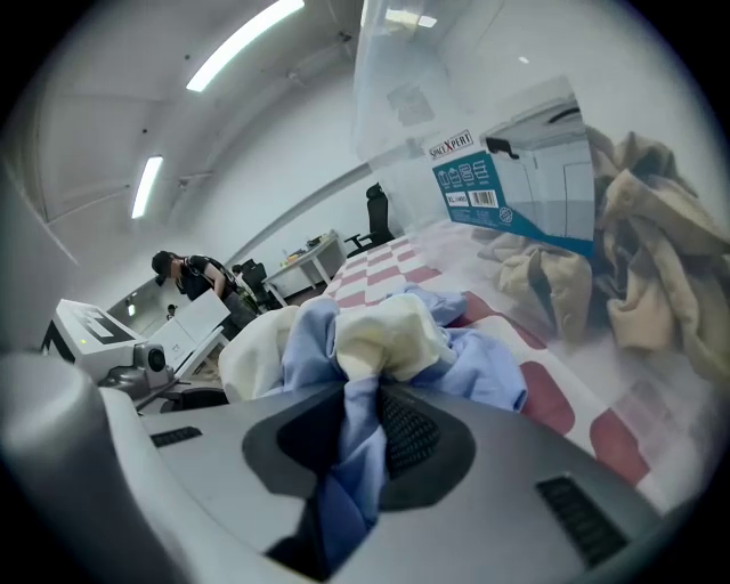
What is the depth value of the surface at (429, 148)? approx. 0.132 m
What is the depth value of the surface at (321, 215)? approx. 2.538 m
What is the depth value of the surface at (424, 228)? approx. 0.263 m
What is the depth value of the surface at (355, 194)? approx. 2.306 m
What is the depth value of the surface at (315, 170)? approx. 2.107 m
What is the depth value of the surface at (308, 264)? approx. 3.038 m
